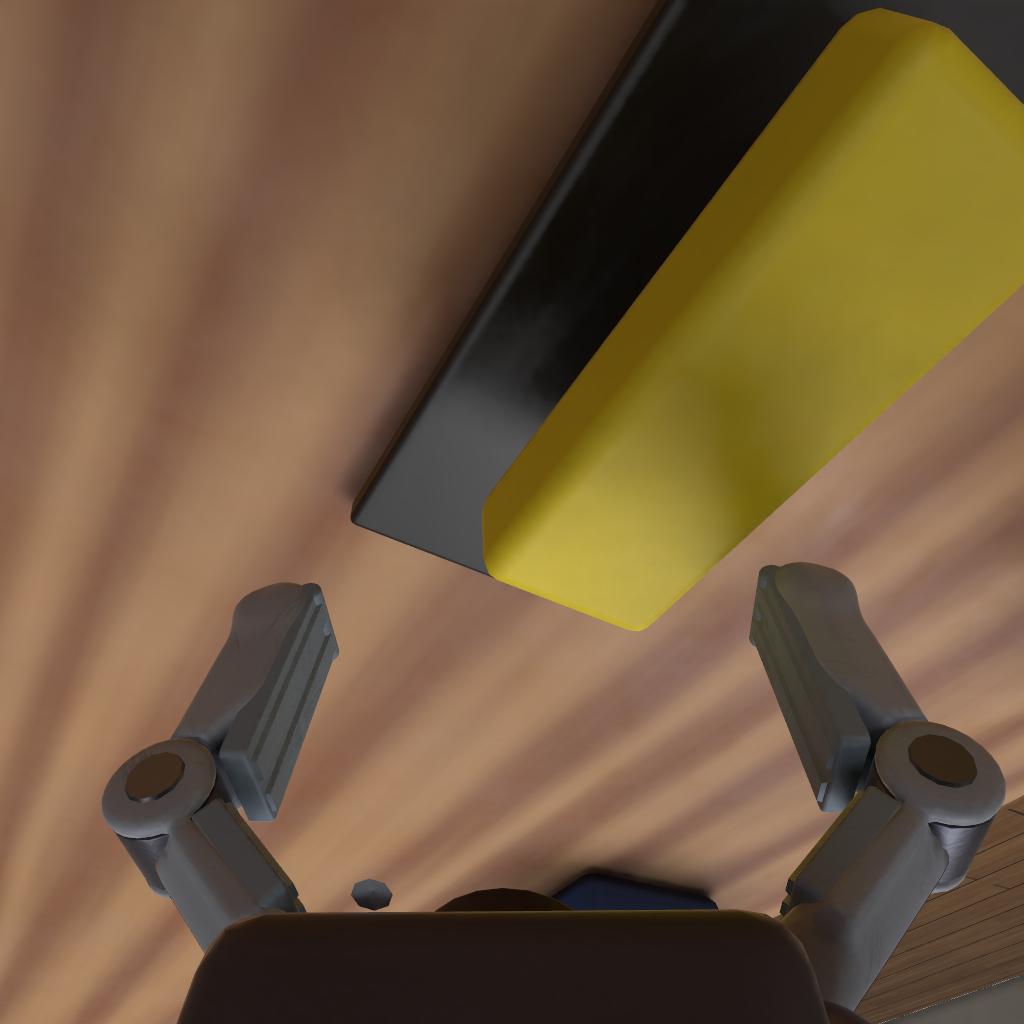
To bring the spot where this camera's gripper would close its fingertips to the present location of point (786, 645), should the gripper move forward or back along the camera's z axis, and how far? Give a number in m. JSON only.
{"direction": "back", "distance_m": 0.019}

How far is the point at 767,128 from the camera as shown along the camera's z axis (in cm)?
8.9

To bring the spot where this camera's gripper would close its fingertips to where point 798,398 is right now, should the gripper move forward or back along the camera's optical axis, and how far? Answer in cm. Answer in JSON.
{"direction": "back", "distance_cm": 2.3}

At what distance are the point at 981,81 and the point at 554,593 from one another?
84 millimetres

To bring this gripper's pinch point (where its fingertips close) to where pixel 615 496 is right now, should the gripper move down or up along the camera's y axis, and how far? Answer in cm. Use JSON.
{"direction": "up", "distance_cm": 1.8}

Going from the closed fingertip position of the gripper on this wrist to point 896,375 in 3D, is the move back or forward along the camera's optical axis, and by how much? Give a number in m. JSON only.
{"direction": "back", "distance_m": 0.025}

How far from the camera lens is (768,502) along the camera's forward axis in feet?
0.354

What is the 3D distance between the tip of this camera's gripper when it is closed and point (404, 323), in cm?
6.2

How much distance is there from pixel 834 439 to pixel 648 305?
33 mm

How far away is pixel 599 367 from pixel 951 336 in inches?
1.80

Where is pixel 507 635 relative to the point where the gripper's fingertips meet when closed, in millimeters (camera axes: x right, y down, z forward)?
(-6, 20, 84)

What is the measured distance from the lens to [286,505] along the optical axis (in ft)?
0.549

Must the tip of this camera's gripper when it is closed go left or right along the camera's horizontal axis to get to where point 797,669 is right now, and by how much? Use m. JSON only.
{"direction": "right", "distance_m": 0.034}

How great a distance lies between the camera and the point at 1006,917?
2.509 metres

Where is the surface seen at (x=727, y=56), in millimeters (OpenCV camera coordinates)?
(32, -68, 105)

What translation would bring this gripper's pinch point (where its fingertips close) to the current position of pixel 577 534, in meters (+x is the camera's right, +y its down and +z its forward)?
(0.006, -0.012, -0.009)

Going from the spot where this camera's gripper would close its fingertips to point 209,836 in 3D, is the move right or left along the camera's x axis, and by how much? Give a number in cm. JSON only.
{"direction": "left", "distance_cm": 3.8}

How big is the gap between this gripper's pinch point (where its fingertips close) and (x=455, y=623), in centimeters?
8.3

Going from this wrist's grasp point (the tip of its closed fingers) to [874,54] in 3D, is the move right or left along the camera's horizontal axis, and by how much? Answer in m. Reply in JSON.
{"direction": "right", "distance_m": 0.034}

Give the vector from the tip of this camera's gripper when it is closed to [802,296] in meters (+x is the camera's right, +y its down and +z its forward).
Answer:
(0.031, -0.042, -0.033)
